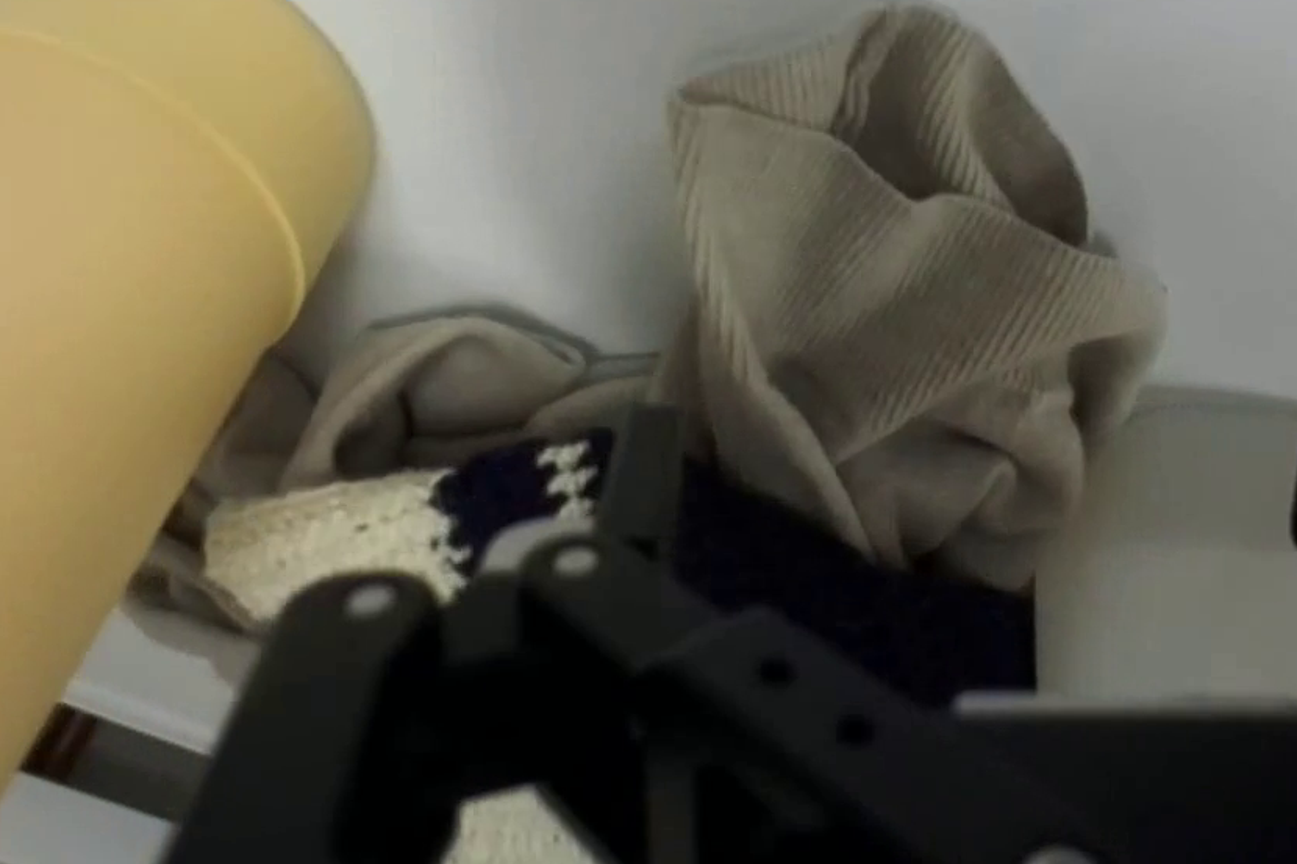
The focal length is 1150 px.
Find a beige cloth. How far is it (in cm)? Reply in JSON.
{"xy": [886, 267], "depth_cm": 26.2}
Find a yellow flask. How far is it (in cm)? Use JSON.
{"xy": [42, 330], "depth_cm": 19.7}
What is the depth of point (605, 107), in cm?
26.5
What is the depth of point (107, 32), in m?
0.23
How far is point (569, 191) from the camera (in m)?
0.28
